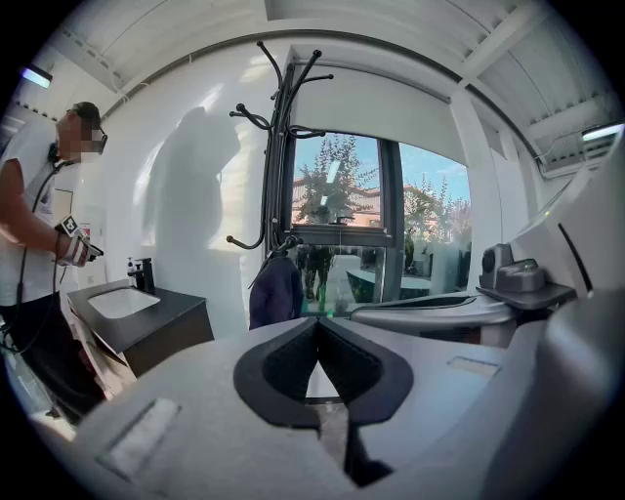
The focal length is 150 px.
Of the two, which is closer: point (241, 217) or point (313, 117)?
point (241, 217)

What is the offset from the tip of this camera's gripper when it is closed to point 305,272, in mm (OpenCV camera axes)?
(-68, 123, 916)

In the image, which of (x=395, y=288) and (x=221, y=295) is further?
(x=395, y=288)

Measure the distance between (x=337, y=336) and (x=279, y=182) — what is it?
0.368 m

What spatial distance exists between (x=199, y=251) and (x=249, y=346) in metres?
0.720

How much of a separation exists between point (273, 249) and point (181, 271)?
2.105 ft

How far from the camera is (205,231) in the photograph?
58.4cm

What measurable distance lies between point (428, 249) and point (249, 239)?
49.91 inches

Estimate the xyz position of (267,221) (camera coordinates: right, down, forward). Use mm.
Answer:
(-116, -67, 353)

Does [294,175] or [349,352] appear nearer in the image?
[349,352]

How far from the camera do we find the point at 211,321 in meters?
0.602

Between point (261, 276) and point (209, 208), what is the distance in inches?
21.33

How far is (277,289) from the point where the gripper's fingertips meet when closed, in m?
0.174

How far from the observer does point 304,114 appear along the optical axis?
30.14 inches

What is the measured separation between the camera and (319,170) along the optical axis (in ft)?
2.983

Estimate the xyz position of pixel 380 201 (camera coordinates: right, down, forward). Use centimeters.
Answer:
(46.0, -32.1, 94.2)

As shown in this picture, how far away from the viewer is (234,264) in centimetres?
59.8

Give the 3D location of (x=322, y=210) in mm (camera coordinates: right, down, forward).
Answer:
(58, -241, 923)

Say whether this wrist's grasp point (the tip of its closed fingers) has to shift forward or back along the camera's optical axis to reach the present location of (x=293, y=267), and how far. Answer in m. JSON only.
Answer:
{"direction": "forward", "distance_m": 0.173}

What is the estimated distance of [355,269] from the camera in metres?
1.045

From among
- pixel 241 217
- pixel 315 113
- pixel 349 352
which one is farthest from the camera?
pixel 315 113

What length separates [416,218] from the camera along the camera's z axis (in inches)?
38.01

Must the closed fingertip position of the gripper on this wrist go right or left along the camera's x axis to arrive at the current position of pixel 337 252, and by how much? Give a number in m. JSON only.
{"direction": "right", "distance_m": 0.158}

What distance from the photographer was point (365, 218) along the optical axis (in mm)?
945

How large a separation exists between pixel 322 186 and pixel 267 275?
0.809 metres

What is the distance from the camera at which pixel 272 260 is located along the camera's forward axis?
0.916ft

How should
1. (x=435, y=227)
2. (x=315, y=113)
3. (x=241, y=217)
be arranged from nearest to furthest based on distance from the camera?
(x=241, y=217)
(x=315, y=113)
(x=435, y=227)
